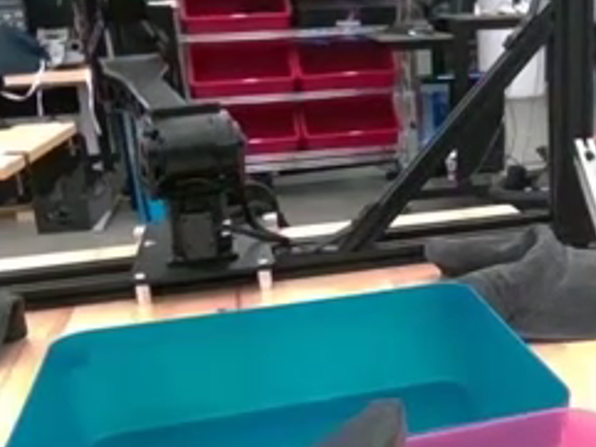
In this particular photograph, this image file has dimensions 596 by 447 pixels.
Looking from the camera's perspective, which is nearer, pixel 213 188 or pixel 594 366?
pixel 594 366

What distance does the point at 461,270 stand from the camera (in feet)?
2.320

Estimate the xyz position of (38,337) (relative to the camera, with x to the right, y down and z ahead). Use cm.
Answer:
(-20.7, 9.5, 69.8)

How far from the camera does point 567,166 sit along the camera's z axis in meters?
0.779

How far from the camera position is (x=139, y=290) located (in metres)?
0.746

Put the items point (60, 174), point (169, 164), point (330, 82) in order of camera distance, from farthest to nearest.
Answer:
point (330, 82) → point (60, 174) → point (169, 164)

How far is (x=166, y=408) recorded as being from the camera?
1.730 feet

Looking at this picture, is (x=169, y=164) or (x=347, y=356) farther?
(x=169, y=164)

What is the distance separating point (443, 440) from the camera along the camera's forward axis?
34.1 centimetres

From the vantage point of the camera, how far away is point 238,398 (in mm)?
531

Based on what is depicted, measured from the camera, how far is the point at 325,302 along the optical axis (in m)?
0.519

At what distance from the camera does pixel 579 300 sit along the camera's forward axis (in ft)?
1.940

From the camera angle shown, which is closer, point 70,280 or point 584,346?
point 584,346

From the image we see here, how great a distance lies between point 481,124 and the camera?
0.796 meters

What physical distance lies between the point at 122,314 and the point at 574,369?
1.283 ft

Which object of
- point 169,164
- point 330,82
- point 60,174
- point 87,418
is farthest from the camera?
point 330,82

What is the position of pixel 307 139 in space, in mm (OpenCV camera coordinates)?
(80, -498, 4977)

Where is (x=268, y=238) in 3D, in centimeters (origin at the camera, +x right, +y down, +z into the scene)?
(-2.6, 1.6, 81.2)

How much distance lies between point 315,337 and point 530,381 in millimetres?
159

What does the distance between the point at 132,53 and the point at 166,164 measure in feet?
0.652

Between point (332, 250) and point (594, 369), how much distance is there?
328 millimetres

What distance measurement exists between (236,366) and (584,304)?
0.882ft

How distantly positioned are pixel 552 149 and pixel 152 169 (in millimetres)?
381
